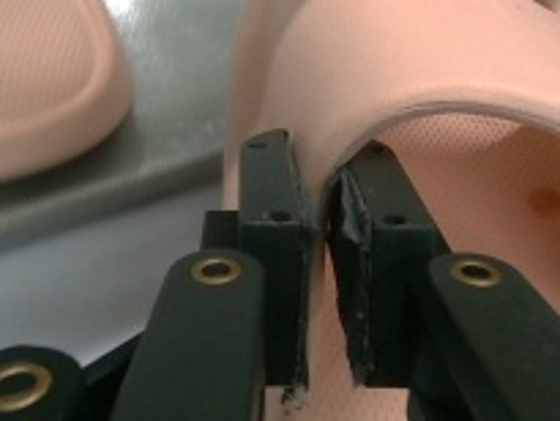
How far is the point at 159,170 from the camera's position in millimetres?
196

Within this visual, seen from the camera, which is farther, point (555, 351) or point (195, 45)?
point (195, 45)

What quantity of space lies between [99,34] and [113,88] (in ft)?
0.070

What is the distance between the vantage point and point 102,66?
183mm

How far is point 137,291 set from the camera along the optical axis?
0.179 m

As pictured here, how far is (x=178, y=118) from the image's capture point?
21.1 centimetres

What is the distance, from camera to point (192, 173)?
0.656 ft

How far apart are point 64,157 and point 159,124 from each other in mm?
41

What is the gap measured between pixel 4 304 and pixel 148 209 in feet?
0.171

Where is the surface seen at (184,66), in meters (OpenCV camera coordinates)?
(-0.037, -0.056, 0.227)

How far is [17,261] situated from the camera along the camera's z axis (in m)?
0.176

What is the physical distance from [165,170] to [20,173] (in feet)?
0.149

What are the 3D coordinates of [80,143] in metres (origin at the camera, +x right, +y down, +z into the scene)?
(-0.061, -0.020, 0.178)

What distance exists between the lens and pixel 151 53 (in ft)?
0.745

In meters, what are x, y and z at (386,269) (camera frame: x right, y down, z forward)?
(0.014, 0.008, 0.078)

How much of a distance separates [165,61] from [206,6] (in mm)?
38

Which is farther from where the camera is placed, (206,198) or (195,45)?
(195,45)

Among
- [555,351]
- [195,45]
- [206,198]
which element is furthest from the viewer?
[195,45]

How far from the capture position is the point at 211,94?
221 mm

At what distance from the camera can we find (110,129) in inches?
7.36

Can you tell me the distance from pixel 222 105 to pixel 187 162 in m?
0.031

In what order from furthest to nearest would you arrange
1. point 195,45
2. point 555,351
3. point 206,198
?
point 195,45
point 206,198
point 555,351
